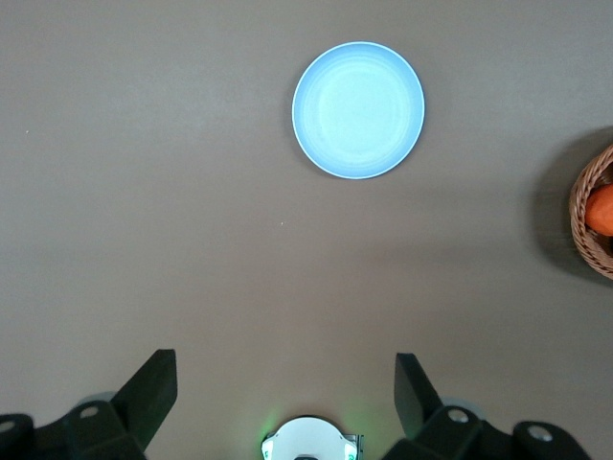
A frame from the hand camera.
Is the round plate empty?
Yes, there is nothing on the plate.
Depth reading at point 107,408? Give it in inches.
Approximately 4.2 inches.
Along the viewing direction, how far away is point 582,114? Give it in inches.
Approximately 22.2 inches.
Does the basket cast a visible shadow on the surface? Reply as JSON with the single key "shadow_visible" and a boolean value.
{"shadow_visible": true}
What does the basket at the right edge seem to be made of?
It seems to be made of woven wicker.
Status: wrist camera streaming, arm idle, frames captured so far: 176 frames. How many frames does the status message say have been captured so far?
The status message says 176 frames have been captured.
